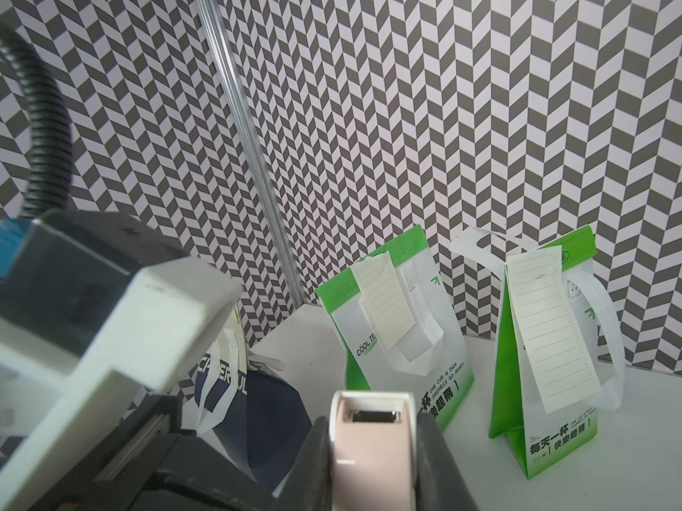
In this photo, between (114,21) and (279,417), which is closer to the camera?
(279,417)

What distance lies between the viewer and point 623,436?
343 mm

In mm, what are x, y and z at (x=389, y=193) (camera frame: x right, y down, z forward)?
(100, -112, 563)

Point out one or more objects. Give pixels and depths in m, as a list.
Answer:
- green-and-white bag [451, 371]: 0.429 m

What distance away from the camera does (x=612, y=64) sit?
0.32 metres

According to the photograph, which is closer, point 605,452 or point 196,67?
point 605,452

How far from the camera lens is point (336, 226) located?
0.68 m

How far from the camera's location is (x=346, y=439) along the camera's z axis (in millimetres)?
80

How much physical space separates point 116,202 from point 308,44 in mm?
438

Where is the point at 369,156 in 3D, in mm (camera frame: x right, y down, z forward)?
(59, -178, 556)

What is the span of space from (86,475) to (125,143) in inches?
23.60

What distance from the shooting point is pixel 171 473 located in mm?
102

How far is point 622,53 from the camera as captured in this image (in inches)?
12.27

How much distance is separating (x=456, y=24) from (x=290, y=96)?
341 millimetres

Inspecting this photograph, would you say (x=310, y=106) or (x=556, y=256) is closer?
(x=556, y=256)

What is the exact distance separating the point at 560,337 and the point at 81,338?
1.135 feet

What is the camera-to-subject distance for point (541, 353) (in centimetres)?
26.0

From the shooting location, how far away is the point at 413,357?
37.5 centimetres
